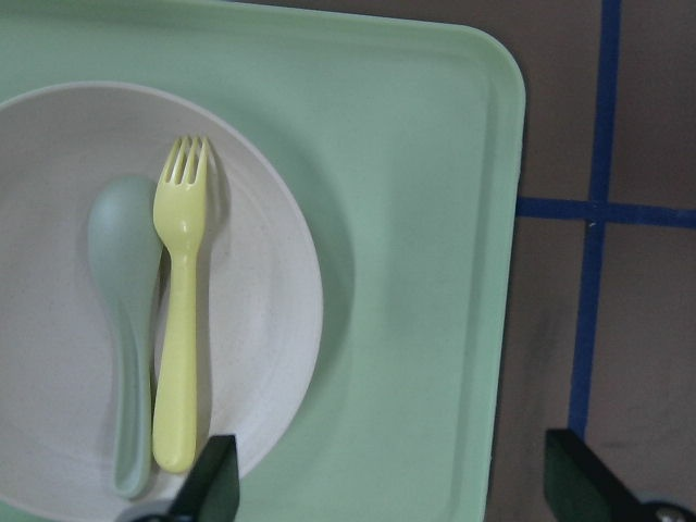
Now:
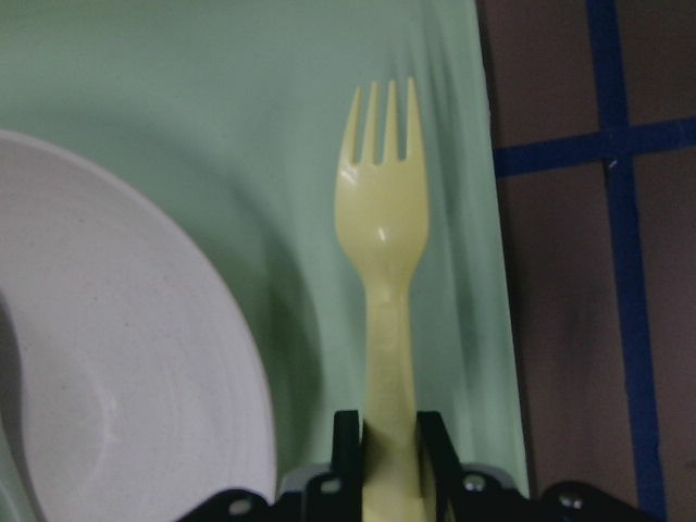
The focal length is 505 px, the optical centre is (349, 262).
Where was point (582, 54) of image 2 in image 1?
[586, 148]
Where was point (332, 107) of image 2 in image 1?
[416, 143]
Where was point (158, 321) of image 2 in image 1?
[263, 260]
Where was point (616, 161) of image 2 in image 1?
[594, 223]
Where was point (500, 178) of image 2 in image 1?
[516, 217]
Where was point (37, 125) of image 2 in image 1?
[213, 108]
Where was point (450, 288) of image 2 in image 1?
[467, 283]
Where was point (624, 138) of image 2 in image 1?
[603, 209]
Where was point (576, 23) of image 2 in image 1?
[587, 127]
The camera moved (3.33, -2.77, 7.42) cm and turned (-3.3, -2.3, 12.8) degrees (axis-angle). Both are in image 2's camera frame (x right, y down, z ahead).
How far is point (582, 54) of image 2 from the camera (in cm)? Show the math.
Same point in image 1: (586, 148)
Lens distortion: small
Corrected for the turn = (586, 148) rotated by (3.3, 2.3, -12.8) degrees = (580, 60)
Parallax in y = 60 - 54 = 6 px, too small to triangulate
Estimated depth ≈ 17.0 cm
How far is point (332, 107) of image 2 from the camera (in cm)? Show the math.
Same point in image 1: (416, 143)
Lens distortion: small
Corrected for the turn = (416, 143) rotated by (3.3, 2.3, -12.8) degrees = (406, 97)
Parallax in x = 406 - 332 = 74 px
Pixels from centre = 406 - 349 = 57 px
Depth = (focal length × move right - pixels from centre × move ahead) / parallax = (505 × 3.33 - 57 × 7.42) / 74 = (1681.65 - 422.94) / 74 = 1258.71 / 74 = 17.0 cm
